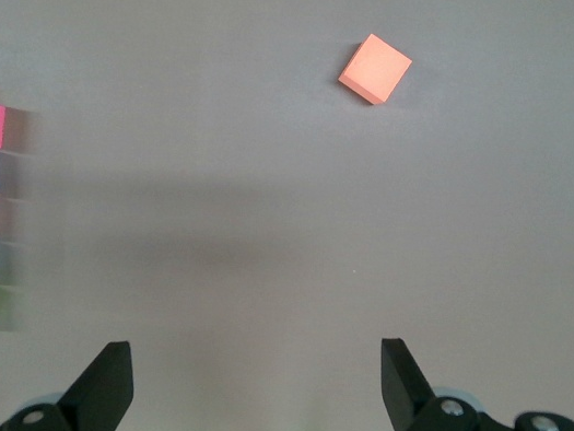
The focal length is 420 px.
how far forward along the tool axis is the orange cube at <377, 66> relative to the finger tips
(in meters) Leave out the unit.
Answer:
0.374
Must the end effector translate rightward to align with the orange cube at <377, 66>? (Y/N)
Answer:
Y
